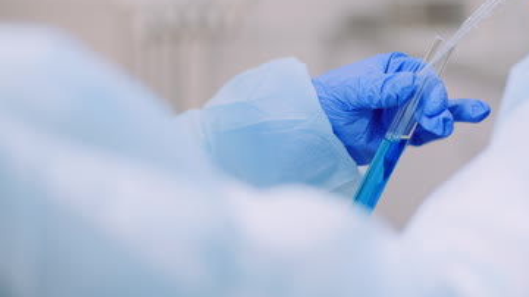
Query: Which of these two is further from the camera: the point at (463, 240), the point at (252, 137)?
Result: point at (252, 137)
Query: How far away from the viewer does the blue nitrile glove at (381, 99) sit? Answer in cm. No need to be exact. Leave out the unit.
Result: 90
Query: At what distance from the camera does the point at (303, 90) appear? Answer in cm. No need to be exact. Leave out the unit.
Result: 92
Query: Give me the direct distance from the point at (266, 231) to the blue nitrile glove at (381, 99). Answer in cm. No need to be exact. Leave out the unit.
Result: 32
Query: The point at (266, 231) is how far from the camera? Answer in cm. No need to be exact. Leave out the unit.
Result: 59
